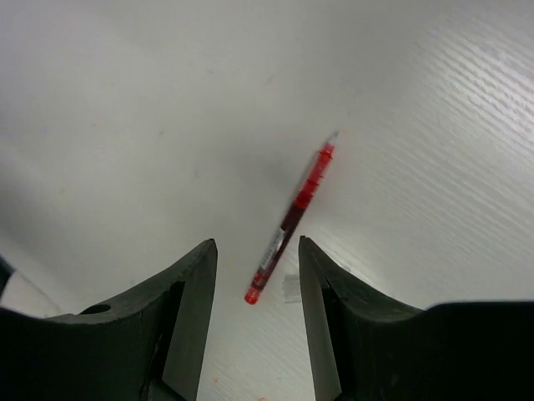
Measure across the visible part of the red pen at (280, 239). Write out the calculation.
Physical size ≈ 12.5 cm
Endpoints: (247, 301), (338, 132)
Size in pixels = sqrt((338 - 247)^2 + (301 - 132)^2) = 192 px
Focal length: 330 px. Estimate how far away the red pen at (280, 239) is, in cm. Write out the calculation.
Distance from the camera = focal length * physical size / size in pixels = 330 * 12.5 / 192 = 21.5 cm
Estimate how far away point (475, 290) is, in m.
0.182
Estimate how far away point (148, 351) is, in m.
0.068
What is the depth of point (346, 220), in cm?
19.6
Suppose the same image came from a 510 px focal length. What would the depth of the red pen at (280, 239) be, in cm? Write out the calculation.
Distance from the camera = focal length * physical size / size in pixels = 510 * 12.5 / 192 = 33.2 cm
